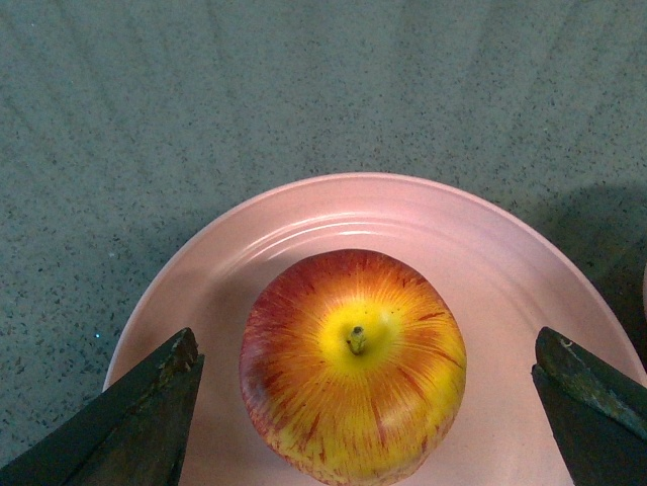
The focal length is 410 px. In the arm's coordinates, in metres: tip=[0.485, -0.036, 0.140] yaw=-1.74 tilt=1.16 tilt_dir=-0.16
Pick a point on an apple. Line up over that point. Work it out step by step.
Apple: at (354, 361)
Spot straight below the gripper: (356, 348)
Error right in the image: about 0.000 m
Error up in the image: about -0.003 m
Image right, in the arm's axes = (cos(yaw), sin(yaw)) = (cos(-1.74), sin(-1.74)) = (-0.168, -0.986)
Image up, in the arm's axes = (-sin(yaw), cos(yaw)) = (0.986, -0.168)
Move = error right * image right + error up * image up = 0.000 * (-0.168, -0.986) + (-0.003) * (0.986, -0.168) = (-0.003, 0.001) m
Target = tip + move = (0.485, -0.036) + (-0.003, 0.001) = (0.482, -0.035) m
Distance to move = sqrt((-0.003)^2 + 0.001^2) = 0.003 m
Lined up already (within 0.02 m)? 0.003 < 0.02, so yes
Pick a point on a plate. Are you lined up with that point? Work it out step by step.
Plate: at (506, 284)
Spot straight below the gripper: (356, 348)
Error right in the image: about 0.072 m
Error up in the image: about 0.052 m
Image right, in the arm's axes = (cos(yaw), sin(yaw)) = (cos(-1.74), sin(-1.74)) = (-0.168, -0.986)
Image up, in the arm's axes = (-sin(yaw), cos(yaw)) = (0.986, -0.168)
Move = error right * image right + error up * image up = 0.072 * (-0.168, -0.986) + 0.052 * (0.986, -0.168) = (0.039, -0.080) m
Target = tip + move = (0.485, -0.036) + (0.039, -0.080) = (0.524, -0.116) m
Distance to move = sqrt(0.039^2 + (-0.080)^2) = 0.089 m
Lined up (within 0.02 m)? 0.089 >= 0.02, so no
